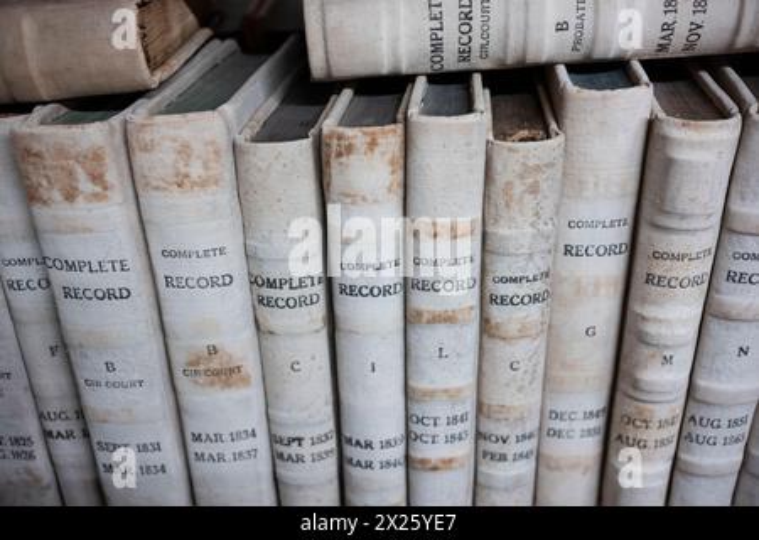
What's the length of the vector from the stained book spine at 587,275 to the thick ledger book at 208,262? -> about 28.5 cm
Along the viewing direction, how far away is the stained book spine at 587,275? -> about 88.5 cm
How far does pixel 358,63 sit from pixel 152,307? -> about 23.7 cm
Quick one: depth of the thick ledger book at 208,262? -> about 84.6 cm
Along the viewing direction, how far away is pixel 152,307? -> about 87.2 cm
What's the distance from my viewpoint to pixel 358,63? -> about 84.9 cm
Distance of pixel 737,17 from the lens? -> about 83.7 cm
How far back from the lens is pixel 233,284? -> about 85.9 cm
